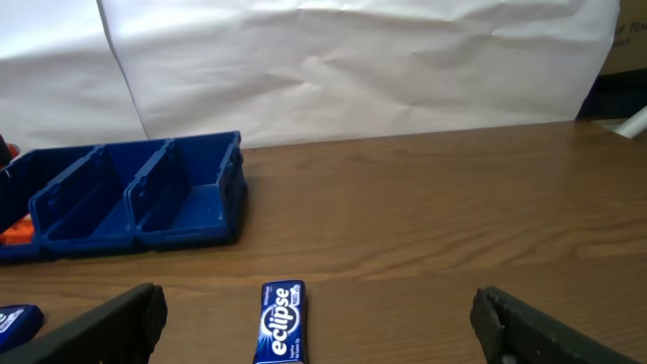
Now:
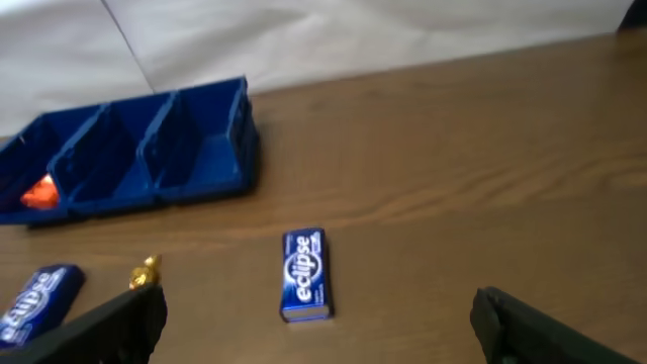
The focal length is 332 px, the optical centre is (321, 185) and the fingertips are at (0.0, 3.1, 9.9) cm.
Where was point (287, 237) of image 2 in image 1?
[267, 288]
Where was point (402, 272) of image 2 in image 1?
[380, 330]
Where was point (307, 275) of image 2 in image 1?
[284, 329]
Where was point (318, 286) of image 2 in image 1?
[295, 341]
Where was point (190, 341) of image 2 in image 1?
out of view
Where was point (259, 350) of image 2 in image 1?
out of view
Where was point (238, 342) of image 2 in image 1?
out of view
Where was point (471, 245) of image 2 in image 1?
[448, 305]
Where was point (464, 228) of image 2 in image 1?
[442, 288]
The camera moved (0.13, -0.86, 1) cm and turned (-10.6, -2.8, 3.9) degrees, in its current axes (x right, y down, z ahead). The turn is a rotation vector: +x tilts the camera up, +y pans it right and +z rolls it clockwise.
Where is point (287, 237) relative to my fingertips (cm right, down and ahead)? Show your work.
Match in image 1: (267, 288)
Lens distortion: small, but the parallax is too slight for a reliable depth
Depth ≈ 29.7 cm
Right of the camera = (x - centre x) · depth / focal length = (287 - 321) · 29.7 / 332 = -3.0 cm
Down from the camera = (y - centre y) · depth / focal length = (237 - 185) · 29.7 / 332 = 4.7 cm
From the fingertips = (right, down, depth) - fingertips = (-3.0, 4.7, 29.7) - (0.0, 3.1, 9.9) = (-3.0, 1.6, 19.8) cm
Would the fingertips close on that exact spot? no
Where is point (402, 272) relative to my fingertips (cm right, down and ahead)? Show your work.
Match in image 1: (380, 330)
Lens distortion: small, but the parallax is too slight for a reliable depth
Depth ≈ 27.9 cm
Right of the camera = (x - centre x) · depth / focal length = (402 - 321) · 27.9 / 332 = 6.8 cm
Down from the camera = (y - centre y) · depth / focal length = (272 - 185) · 27.9 / 332 = 7.3 cm
From the fingertips = (right, down, depth) - fingertips = (6.8, 7.3, 27.9) - (0.0, 3.1, 9.9) = (6.8, 4.2, 18.0) cm
Would the fingertips close on that exact spot? no
